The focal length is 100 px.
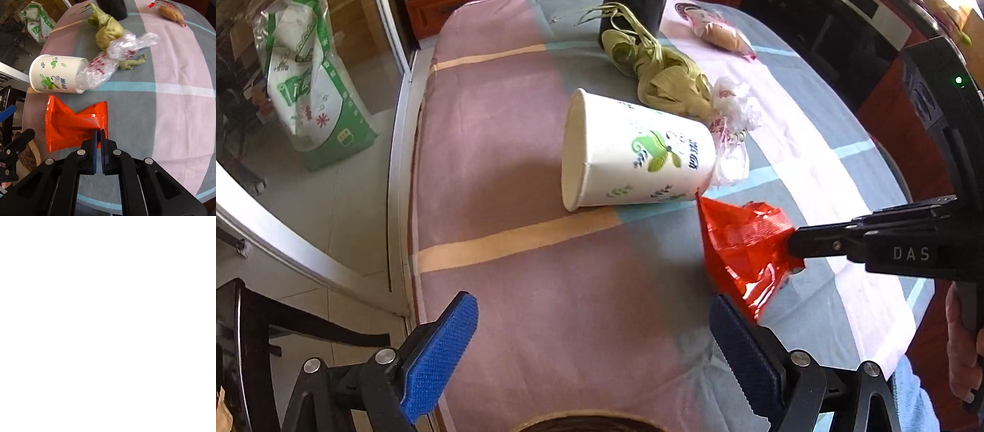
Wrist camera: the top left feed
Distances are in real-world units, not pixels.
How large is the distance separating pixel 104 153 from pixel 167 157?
0.343 feet

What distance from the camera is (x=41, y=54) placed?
214mm

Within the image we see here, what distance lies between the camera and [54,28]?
0.229 meters

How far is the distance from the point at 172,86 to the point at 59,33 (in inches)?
12.10

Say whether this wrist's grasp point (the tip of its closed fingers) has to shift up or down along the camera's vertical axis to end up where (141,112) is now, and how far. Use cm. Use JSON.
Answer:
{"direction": "up", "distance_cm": 2.8}

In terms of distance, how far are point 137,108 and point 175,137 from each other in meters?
0.074

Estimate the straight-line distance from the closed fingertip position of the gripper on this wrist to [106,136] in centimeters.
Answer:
1.1

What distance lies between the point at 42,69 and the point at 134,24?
206mm

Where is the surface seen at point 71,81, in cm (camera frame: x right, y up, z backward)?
(-4.5, 3.3, -12.0)

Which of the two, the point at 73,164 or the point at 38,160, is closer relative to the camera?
the point at 73,164

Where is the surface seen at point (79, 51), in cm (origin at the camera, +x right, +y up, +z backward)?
(-5.6, 11.7, -18.2)

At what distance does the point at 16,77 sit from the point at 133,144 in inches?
21.92

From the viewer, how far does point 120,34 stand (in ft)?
0.416

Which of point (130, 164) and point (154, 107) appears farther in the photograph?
point (154, 107)

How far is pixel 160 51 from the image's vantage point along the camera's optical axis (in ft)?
0.471

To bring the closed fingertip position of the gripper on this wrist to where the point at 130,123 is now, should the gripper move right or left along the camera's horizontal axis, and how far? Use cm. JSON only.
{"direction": "right", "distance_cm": 4.2}

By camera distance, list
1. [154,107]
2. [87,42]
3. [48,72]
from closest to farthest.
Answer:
[48,72]
[154,107]
[87,42]

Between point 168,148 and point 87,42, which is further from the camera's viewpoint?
point 87,42

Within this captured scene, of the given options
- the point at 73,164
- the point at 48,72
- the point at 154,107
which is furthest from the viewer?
the point at 154,107

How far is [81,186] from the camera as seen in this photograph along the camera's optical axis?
0.457 feet

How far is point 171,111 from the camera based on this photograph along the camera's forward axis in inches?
5.05

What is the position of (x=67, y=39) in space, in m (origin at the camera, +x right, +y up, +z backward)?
(-0.097, 0.173, -0.199)

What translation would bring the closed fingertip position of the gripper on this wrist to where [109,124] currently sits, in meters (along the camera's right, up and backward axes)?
(0.013, 0.011, -0.017)

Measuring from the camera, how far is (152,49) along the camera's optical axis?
14.7cm

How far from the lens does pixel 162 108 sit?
13.2 centimetres

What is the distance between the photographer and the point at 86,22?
19.6 cm

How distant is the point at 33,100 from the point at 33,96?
0.036 feet
